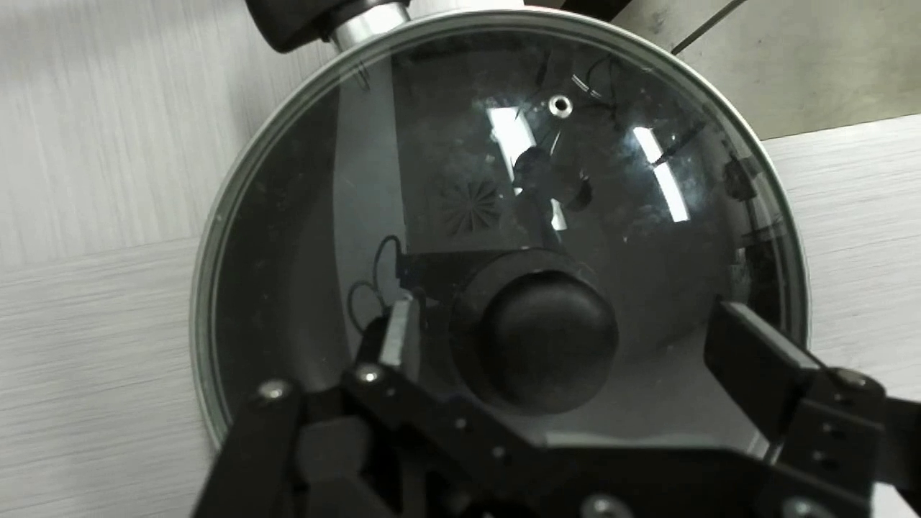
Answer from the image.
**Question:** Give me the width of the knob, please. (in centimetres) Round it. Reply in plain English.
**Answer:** Looks like 4 cm.

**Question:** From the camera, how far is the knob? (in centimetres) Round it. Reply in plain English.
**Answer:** It's roughly 17 cm from the lens.

